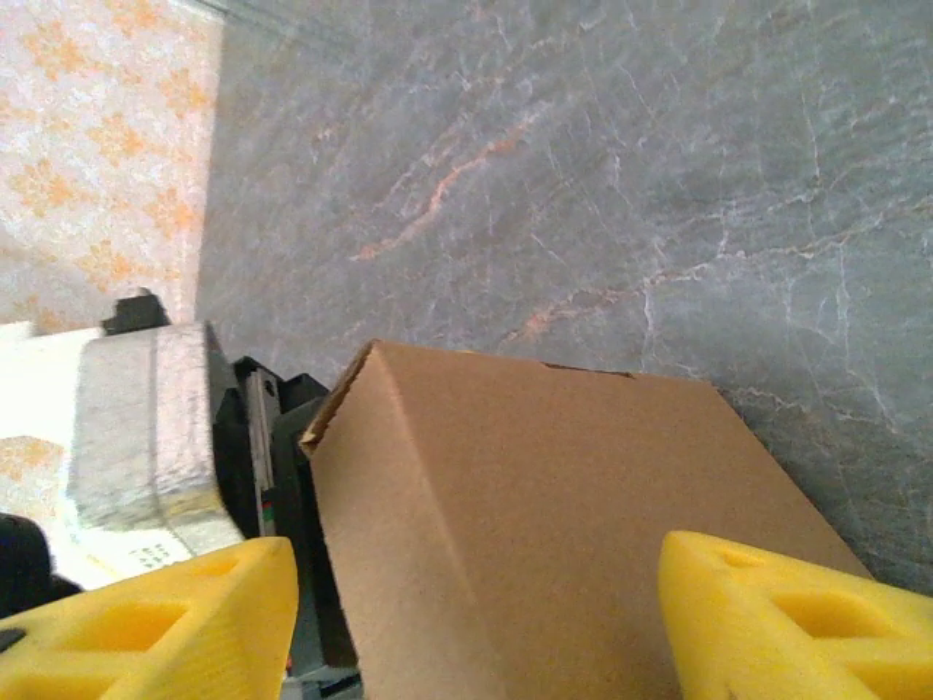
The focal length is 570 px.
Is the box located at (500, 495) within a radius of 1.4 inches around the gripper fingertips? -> Yes.
